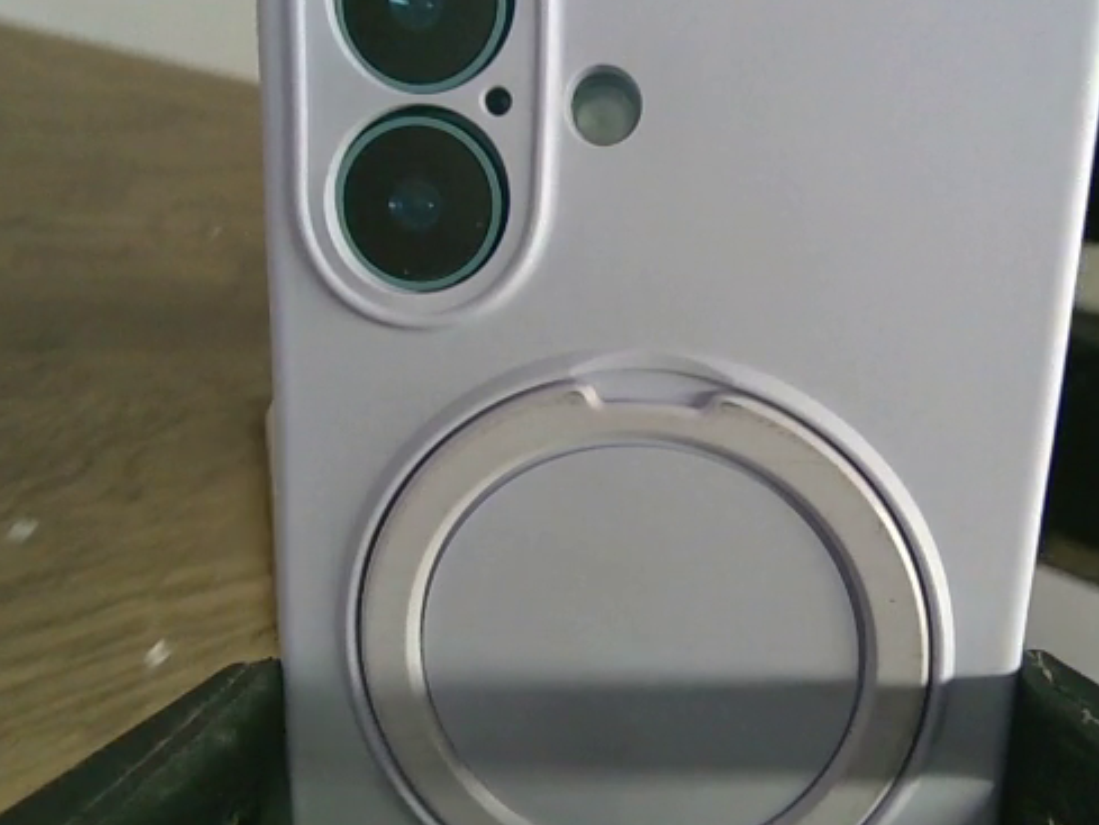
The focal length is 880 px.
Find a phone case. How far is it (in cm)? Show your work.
Position in the image: (668, 180)
Edge pixels: (275, 382), (1061, 382)
Span in the image = 1061 - 275 = 786 px
Physical span ≈ 7.3 cm
Distance = focal length × physical span / span in the image = 880 × 7.3 / 786 = 8.2 cm
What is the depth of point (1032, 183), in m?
0.077
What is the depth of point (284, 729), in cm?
8.7
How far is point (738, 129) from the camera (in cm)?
7.7
